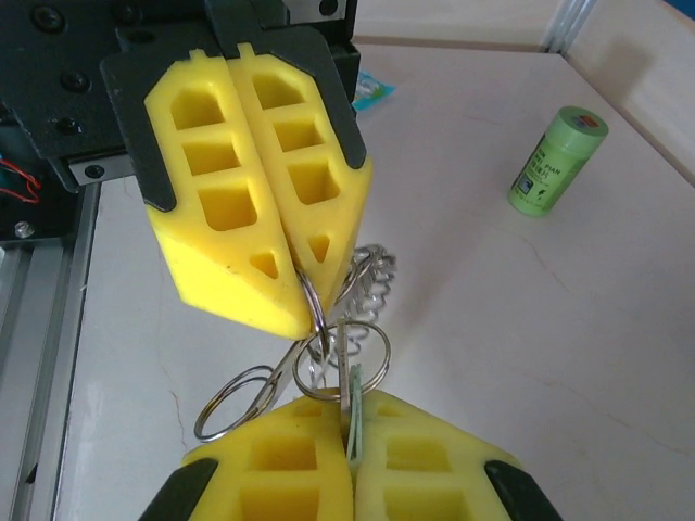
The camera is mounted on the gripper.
depth from camera for the spot at (169,420)
Roughly is fine. Spell it out. twenty-eight centimetres
How far do you reckon the spot at (429,169) is from the spot at (73,335)? Roughly is fine. Spell it out. thirty-eight centimetres
Guess how far the spot at (49,79) is from the lens. Roughly is fine. Spell it out. ten centimetres
How much distance separates the camera from the spot at (429,169)? Roughly is fine. Spell it out. forty-nine centimetres
Tell me how far into the scene the spot at (73,335) sits, measured from the camera. Roughly is fine. Spell it out. thirty-one centimetres
For this photo, is the spot at (593,314) or the spot at (510,152) closer to the camera? the spot at (593,314)
From where this photo was taken, how far away is the spot at (100,21)? Roughly is fine. Spell it out. ten centimetres
